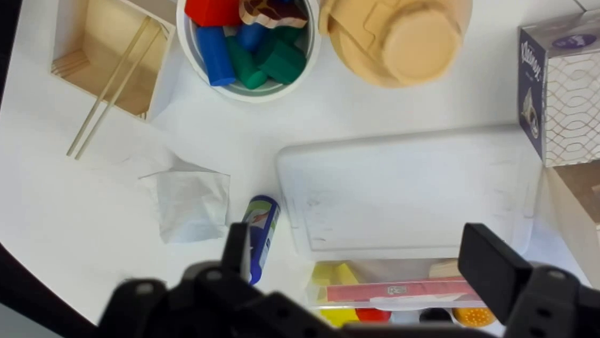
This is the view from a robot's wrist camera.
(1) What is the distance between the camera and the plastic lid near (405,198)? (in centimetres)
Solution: 54 centimetres
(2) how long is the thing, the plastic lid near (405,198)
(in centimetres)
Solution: 32 centimetres
